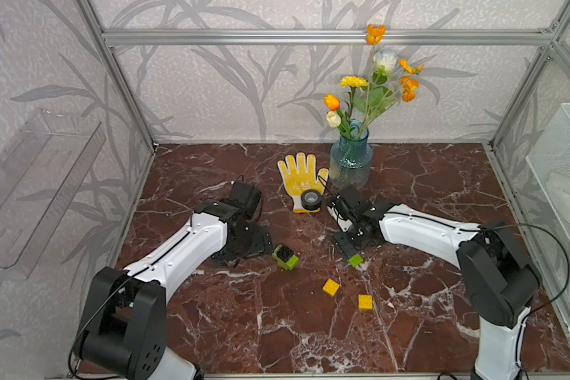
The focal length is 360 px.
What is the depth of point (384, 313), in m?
0.87
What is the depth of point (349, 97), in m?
0.98
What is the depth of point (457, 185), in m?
1.12
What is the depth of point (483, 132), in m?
1.25
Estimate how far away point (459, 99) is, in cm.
115.4
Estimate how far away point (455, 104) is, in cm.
116.8
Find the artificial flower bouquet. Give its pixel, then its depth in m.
(366, 102), 0.968 m
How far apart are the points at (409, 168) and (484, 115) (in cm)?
30.9
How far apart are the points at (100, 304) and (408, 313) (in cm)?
67.7
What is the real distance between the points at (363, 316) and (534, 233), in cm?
59.0
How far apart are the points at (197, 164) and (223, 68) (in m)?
0.32
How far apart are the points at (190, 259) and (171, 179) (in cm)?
66.1
